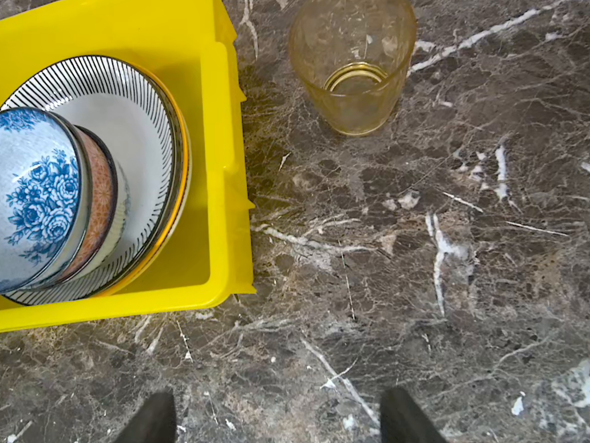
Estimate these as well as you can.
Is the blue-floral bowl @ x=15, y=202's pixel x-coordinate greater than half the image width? No.
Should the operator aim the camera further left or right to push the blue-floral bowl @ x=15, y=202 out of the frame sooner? Right.
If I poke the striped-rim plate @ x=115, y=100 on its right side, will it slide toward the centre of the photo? No.
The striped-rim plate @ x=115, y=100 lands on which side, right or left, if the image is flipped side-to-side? Right.
